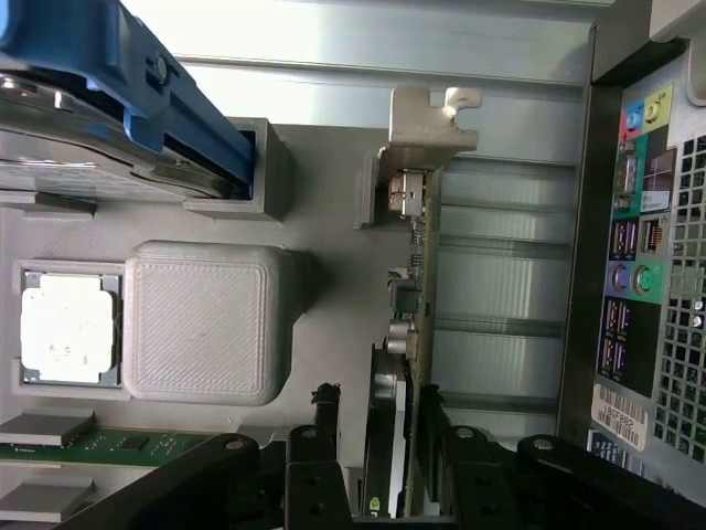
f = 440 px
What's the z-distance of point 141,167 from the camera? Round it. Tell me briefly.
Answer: 12 centimetres.
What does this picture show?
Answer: A black gripper holds an upright circuit card beside an open metal computer case, with a processor chip, a green circuit board and a blue-framed drive in grey holders to the left.
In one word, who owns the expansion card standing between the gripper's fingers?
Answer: Unknown
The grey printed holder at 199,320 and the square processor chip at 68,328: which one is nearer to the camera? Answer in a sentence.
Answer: That would be the grey printed holder.
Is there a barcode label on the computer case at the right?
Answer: Yes, there is.
